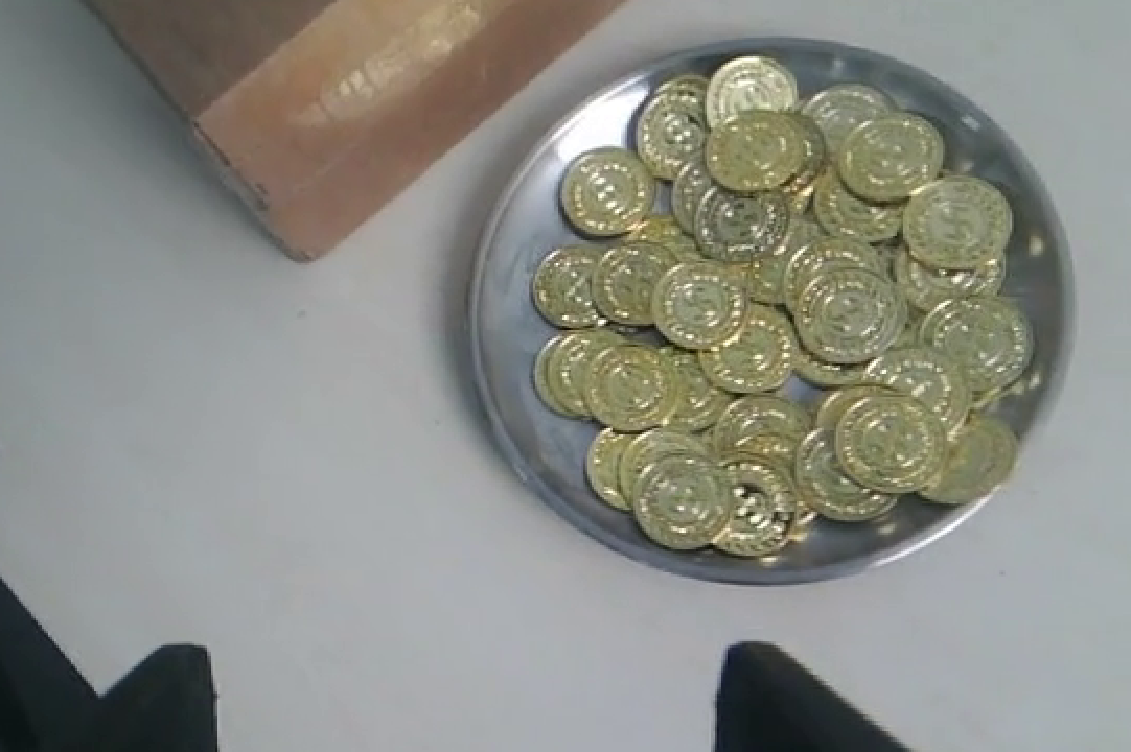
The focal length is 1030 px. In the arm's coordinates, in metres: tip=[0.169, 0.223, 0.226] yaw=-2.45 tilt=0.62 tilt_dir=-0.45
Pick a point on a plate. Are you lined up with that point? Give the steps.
Plate: at (542, 443)
Where the gripper would land if lowered straight down: (646, 670)
Error right in the image ~ -0.035 m
Error up in the image ~ 0.080 m
Image right, in the arm's axes = (cos(yaw), sin(yaw)) = (cos(-2.45), sin(-2.45)) = (-0.770, -0.638)
Image up, in the arm's axes = (-sin(yaw), cos(yaw)) = (0.638, -0.770)
Move = error right * image right + error up * image up = -0.035 * (-0.770, -0.638) + 0.080 * (0.638, -0.770) = (0.078, -0.039) m
Target = tip + move = (0.169, 0.223) + (0.078, -0.039) = (0.247, 0.184) m
Distance to move = sqrt(0.078**2 + (-0.039)**2) = 0.087 m
Lined up (within 0.02 m)? 0.087 >= 0.02, so no
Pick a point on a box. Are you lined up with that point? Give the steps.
Box: at (325, 86)
Where the gripper would land if lowered straight down: (646, 670)
Error right in the image ~ -0.097 m
Error up in the image ~ 0.192 m
Image right, in the arm's axes = (cos(yaw), sin(yaw)) = (cos(-2.45), sin(-2.45)) = (-0.770, -0.638)
Image up, in the arm's axes = (-sin(yaw), cos(yaw)) = (0.638, -0.770)
Move = error right * image right + error up * image up = -0.097 * (-0.770, -0.638) + 0.192 * (0.638, -0.770) = (0.197, -0.086) m
Target = tip + move = (0.169, 0.223) + (0.197, -0.086) = (0.366, 0.137) m
Distance to move = sqrt(0.197**2 + (-0.086)**2) = 0.215 m
Lined up (within 0.02 m)? 0.215 >= 0.02, so no
